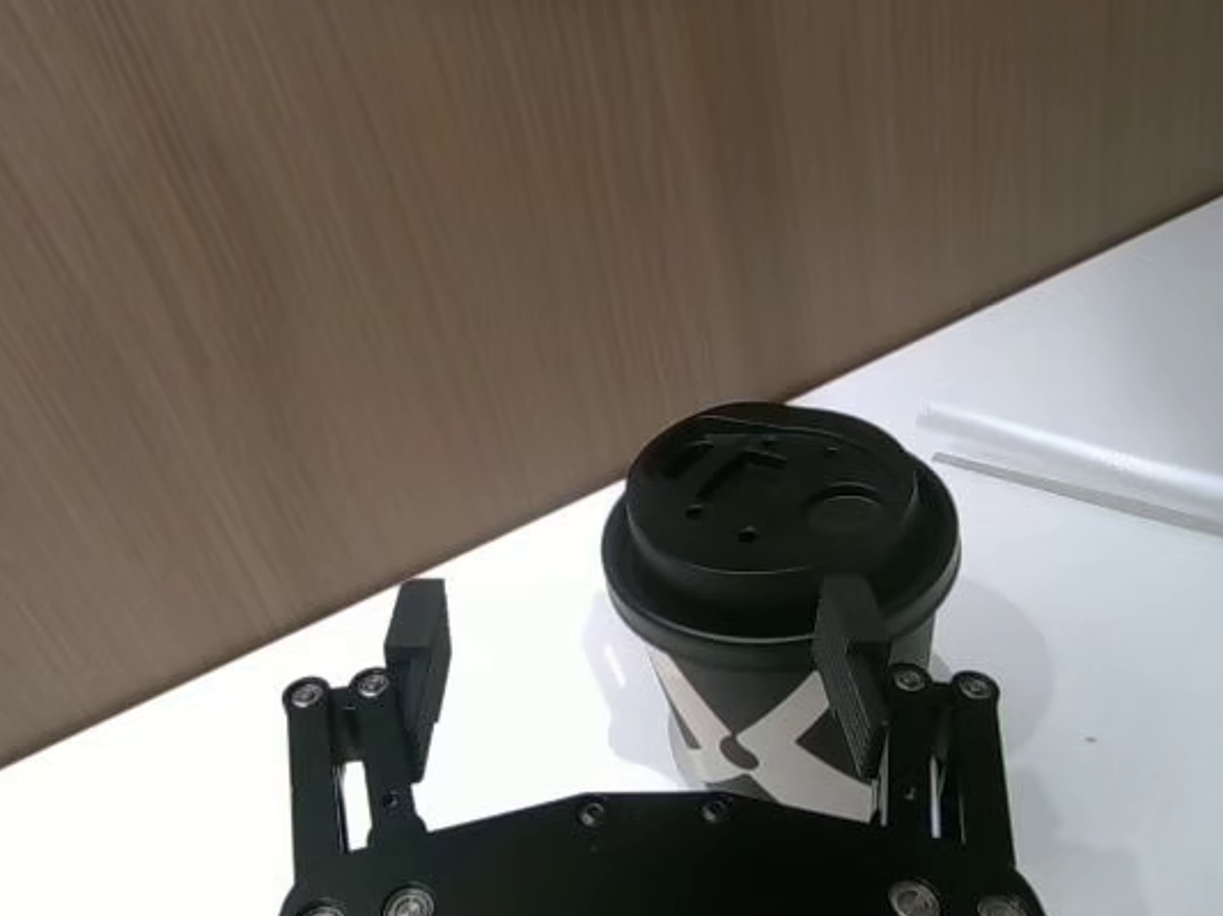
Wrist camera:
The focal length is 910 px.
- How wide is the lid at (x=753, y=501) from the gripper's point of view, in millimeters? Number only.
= 80
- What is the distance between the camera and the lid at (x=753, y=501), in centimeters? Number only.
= 20.8
